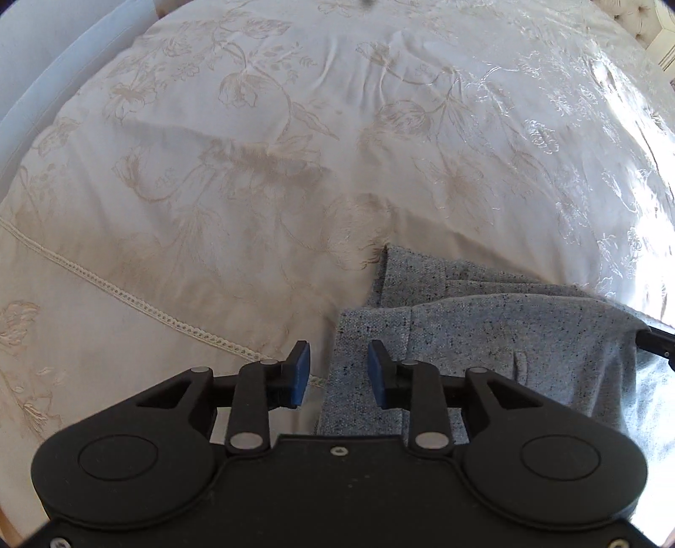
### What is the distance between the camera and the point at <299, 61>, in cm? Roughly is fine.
26

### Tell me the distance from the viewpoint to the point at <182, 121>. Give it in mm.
225

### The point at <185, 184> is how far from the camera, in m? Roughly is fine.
0.21

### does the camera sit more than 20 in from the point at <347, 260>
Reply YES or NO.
NO

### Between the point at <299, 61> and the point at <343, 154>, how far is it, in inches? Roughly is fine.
5

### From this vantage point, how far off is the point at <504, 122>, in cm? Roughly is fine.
28

